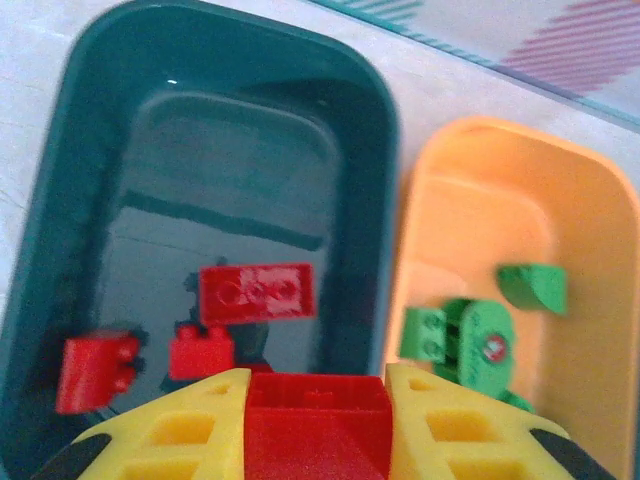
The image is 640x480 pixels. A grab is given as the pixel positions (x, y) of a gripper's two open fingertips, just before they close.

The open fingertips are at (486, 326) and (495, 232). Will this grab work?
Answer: No

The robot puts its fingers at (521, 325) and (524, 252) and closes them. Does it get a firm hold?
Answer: Yes

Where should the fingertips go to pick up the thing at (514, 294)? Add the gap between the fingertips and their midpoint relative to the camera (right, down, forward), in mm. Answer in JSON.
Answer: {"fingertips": [[518, 249], [522, 327]], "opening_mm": 56, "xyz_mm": [148, 33, 280]}

